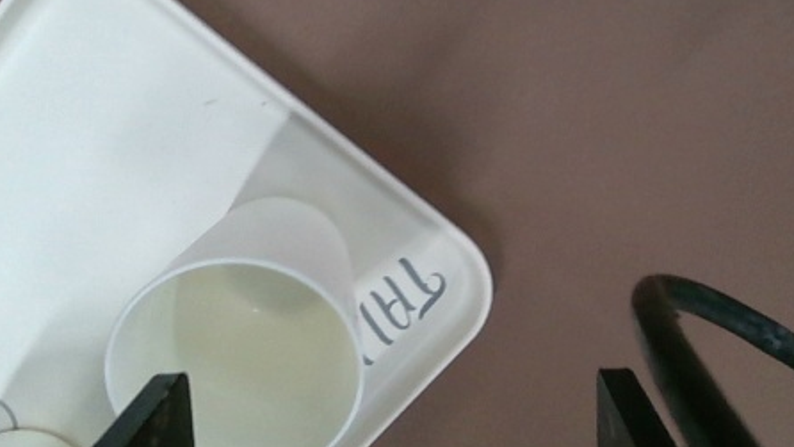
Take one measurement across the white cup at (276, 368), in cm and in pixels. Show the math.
True size ≈ 7.4 cm
Endpoints: (171, 263), (341, 433)
Size in pixels = √((341 - 171)² + (433 - 263)²) = 240 px
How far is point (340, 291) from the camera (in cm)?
21.7
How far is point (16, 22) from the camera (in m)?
0.251
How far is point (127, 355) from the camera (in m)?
0.208
